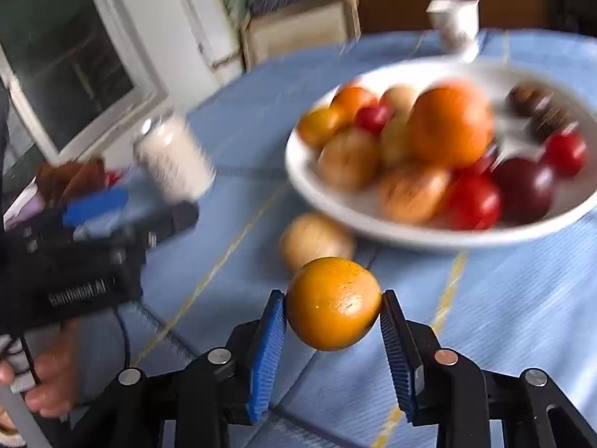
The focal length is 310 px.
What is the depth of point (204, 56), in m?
1.296
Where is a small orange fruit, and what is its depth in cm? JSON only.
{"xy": [334, 303], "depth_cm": 10.5}
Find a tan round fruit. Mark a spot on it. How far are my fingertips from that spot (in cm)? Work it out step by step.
Where the fingertips would meet: pixel (337, 305), depth ~ 12.9 cm
Tan round fruit: pixel (315, 240), depth ~ 16.9 cm
Ahead = object depth - fingertip depth = 16.9 - 12.9 = 4.0 cm
Right of the fingertips ~ -1.2 cm
Down from the fingertips ~ -2.6 cm
Distance = sqrt(ahead**2 + right**2 + down**2) = sqrt(4.0**2 + (-1.2)**2 + (-2.6)**2) = 4.9 cm
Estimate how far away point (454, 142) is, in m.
0.142
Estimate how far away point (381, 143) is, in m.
0.198
